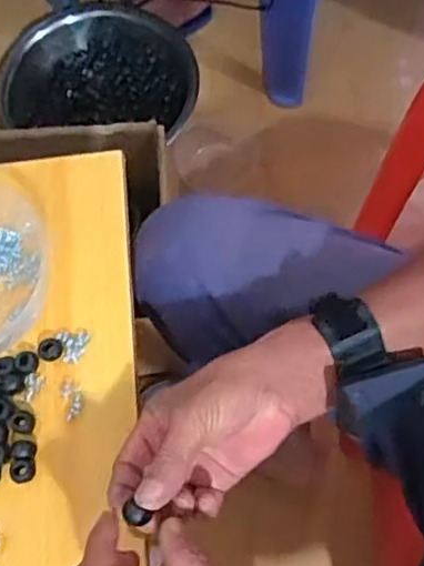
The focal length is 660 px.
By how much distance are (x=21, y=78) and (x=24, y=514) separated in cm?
85.8

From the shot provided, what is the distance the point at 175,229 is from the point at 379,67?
0.814 meters

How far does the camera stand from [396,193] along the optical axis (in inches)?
28.41

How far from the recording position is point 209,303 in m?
0.515

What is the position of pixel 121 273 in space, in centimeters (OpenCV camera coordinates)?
(-6.9, -0.6, 52.7)

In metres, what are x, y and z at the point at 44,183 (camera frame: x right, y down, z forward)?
(-0.134, -0.078, 0.562)

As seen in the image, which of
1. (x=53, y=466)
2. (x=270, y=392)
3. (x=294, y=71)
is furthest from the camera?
(x=294, y=71)

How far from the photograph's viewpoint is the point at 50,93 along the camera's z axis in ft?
3.777

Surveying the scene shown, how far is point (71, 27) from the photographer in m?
1.137

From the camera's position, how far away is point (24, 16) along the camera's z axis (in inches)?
49.70

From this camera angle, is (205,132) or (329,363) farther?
(205,132)

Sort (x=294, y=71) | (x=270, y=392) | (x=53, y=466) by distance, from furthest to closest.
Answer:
(x=294, y=71), (x=53, y=466), (x=270, y=392)

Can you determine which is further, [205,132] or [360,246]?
[205,132]

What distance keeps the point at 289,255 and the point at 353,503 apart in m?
0.500

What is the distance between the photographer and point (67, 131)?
931 millimetres

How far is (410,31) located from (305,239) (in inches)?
31.59

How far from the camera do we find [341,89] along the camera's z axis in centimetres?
121.4

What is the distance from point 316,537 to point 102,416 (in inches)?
20.59

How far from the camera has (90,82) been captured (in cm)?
115.8

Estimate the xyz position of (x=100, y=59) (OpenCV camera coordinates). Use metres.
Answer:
(-0.180, -0.363, 1.157)

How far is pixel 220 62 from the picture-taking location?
1.164 meters

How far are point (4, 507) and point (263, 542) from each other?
0.509 metres

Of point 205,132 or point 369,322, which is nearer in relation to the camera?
point 369,322
